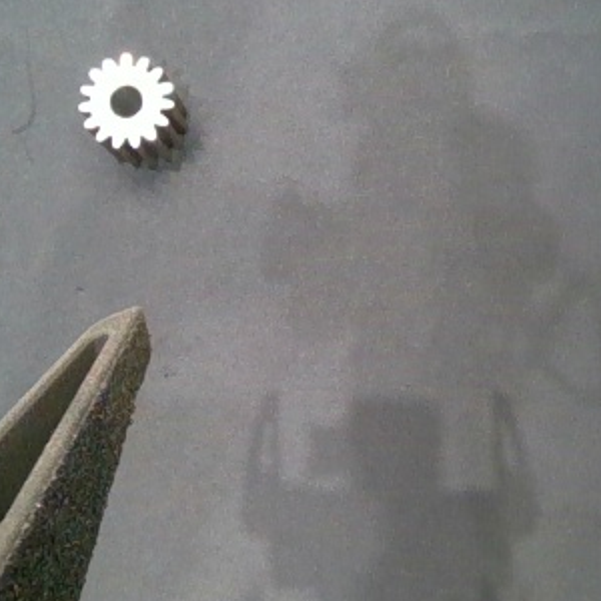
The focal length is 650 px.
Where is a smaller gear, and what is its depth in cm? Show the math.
Pixel: (137, 123)
Edge pixels: (94, 137), (172, 85)
Apparent size = √((172 - 94)² + (137 - 85)²) = 94 px
Real size ≈ 4.1 cm
Depth = focal length · real size / apparent size = 650 · 4.1 / 94 = 28.4 cm
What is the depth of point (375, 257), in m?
0.302
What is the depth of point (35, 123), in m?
0.310
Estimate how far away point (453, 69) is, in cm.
30.5
